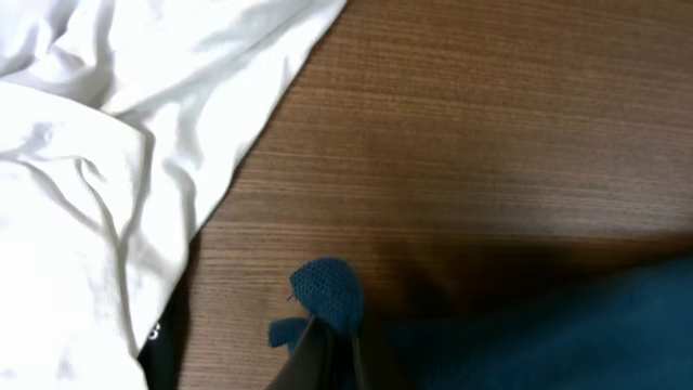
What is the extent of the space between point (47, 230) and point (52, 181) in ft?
0.06

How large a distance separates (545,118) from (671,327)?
0.14 meters

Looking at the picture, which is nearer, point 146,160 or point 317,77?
point 146,160

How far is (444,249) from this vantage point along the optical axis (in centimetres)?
18.6

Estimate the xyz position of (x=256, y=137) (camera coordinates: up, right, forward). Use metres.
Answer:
(0.028, -0.044, 0.169)

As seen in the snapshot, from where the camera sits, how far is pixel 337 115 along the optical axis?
0.18 m

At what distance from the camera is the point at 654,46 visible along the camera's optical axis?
0.20 metres

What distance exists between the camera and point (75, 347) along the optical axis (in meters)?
0.14

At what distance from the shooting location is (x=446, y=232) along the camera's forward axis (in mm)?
186

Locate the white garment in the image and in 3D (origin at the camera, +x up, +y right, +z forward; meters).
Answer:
[97, 195], at (0.000, -0.103, 0.145)

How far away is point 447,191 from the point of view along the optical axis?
185 millimetres

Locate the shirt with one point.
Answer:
(324, 287)

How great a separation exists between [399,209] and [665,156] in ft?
0.53

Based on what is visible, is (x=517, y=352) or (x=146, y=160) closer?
(x=146, y=160)

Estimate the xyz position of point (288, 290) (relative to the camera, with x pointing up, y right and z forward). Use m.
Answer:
(-0.048, -0.029, 0.176)

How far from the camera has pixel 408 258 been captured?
18.3 centimetres

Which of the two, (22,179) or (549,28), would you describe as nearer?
(22,179)

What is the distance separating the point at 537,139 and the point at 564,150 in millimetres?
17

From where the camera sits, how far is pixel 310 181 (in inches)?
6.94
